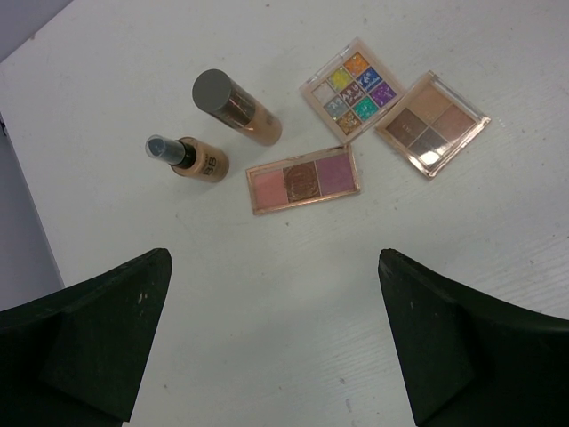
From the camera's view, the many-coloured palette at pixel column 352, row 91 is located, with respect to the hand, on the right.
Compared with the brown-toned palette at pixel column 433, row 122, the jaws are further to the left in the image.
The vertical direction in the picture that takes the pink palette at pixel column 323, row 175 to the many-coloured palette at pixel column 352, row 91 is up.
If the brown-toned palette at pixel column 433, row 122 were picked up and set down at the pink palette at pixel column 323, row 175, it would have traveled across the image to the left.
